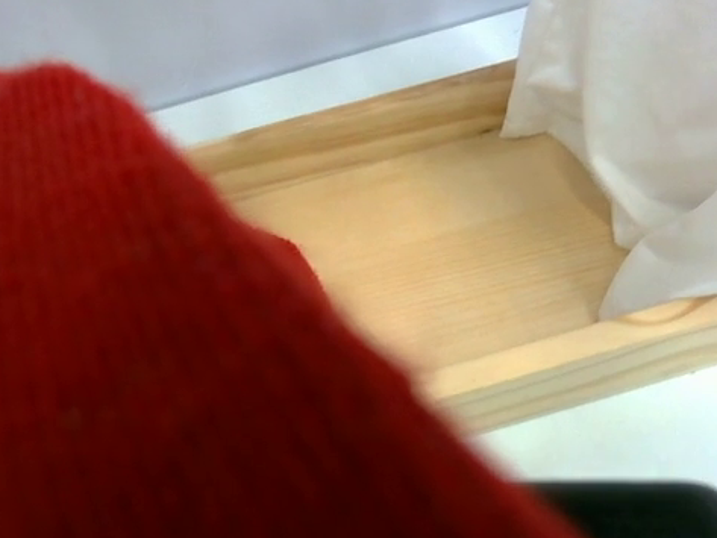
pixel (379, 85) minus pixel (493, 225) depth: 124 mm
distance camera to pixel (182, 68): 544 mm
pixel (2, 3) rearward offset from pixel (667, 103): 140 mm
